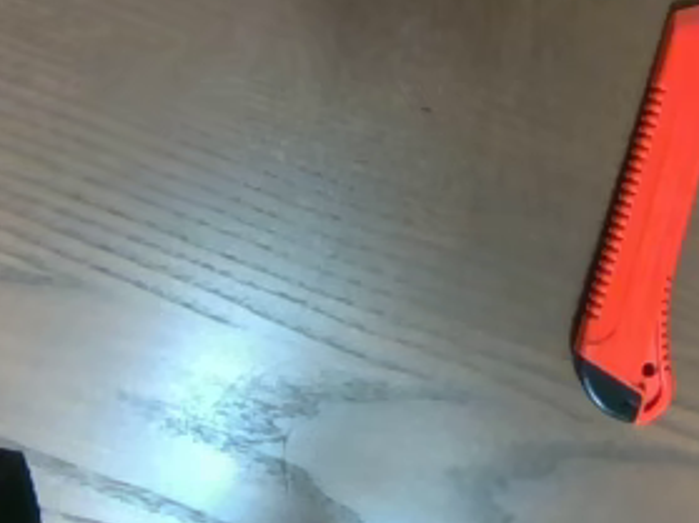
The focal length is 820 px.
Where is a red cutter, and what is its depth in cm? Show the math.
Pixel: (620, 339)
Edge pixels: (614, 416), (690, 8)
Size in the image = √((690 − 614)² + (416 − 8)²) = 415 px
True size ≈ 14.4 cm
Distance = focal length × true size ÷ size in the image = 820 × 14.4 ÷ 415 = 28.5 cm
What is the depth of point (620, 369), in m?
0.284
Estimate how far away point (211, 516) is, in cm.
30.0
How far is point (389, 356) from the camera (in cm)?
29.4
